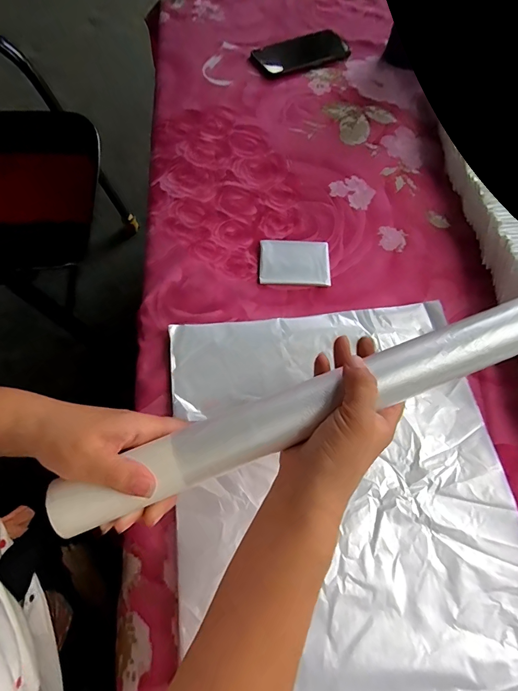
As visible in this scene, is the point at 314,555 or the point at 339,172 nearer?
the point at 314,555

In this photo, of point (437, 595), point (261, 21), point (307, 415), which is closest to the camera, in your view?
point (307, 415)

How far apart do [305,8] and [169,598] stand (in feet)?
2.984

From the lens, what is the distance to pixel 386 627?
29.4 cm

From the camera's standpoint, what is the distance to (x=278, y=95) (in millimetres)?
557

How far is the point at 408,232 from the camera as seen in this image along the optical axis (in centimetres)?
46.8

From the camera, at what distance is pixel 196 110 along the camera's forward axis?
0.543 meters

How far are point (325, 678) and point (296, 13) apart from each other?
36.56 inches

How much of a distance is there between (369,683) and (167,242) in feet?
1.548

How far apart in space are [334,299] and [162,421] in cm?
25.2

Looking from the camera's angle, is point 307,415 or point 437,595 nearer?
point 307,415

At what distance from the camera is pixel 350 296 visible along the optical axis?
42.5 cm

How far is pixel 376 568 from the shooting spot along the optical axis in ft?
1.021

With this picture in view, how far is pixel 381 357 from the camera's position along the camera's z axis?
0.270 meters

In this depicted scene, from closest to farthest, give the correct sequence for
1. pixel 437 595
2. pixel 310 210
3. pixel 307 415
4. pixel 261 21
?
pixel 307 415
pixel 437 595
pixel 310 210
pixel 261 21

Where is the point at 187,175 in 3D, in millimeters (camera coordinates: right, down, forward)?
(-99, -233, 493)

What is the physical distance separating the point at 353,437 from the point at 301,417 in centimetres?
4.0

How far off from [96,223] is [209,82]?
615 mm

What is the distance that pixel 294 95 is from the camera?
1.829 feet

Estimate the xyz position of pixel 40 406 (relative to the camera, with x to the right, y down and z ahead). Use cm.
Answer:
(-15.4, 4.3, 25.3)

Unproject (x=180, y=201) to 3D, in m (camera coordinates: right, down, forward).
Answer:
(-0.104, -0.192, 0.481)

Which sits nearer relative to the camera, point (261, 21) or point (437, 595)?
point (437, 595)

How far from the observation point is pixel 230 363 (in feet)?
1.236
